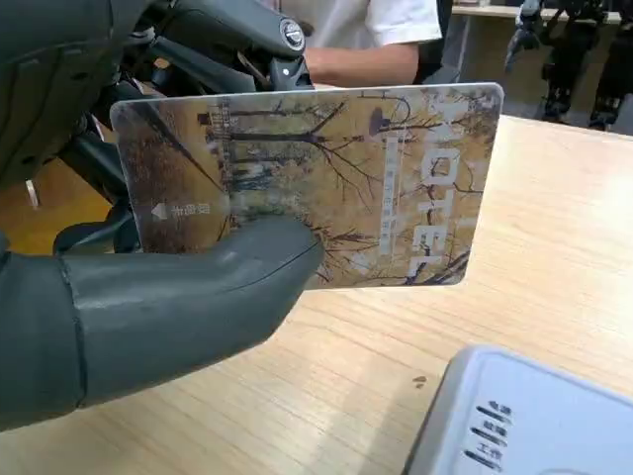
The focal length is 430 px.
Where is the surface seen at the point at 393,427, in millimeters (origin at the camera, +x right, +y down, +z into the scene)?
(27, 68, 155)

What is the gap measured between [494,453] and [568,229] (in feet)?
0.71

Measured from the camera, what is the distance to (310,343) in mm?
182

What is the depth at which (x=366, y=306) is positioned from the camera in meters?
0.21

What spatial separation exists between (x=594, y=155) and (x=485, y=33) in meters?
2.32

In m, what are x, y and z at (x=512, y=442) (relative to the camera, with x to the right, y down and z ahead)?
(0.054, 0.057, 0.124)

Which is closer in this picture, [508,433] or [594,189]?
[508,433]

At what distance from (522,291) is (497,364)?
95 mm

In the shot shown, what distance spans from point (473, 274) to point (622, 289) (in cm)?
7.8

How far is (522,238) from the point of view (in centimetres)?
27.9

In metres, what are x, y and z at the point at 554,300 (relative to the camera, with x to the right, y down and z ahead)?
(0.119, 0.032, 0.227)

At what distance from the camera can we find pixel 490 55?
2472 millimetres

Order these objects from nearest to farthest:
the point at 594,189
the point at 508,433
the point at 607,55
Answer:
1. the point at 508,433
2. the point at 594,189
3. the point at 607,55

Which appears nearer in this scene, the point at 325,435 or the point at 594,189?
the point at 325,435

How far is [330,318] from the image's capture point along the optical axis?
7.74 inches

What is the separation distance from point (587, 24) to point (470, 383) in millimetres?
2011

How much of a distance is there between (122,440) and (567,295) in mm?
217

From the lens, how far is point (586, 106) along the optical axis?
6.705 feet

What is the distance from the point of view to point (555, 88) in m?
1.95

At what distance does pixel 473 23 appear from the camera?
2376 mm

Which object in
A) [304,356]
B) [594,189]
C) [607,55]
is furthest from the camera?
[607,55]

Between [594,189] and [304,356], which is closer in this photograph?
[304,356]

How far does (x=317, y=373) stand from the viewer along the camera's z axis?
0.556 feet
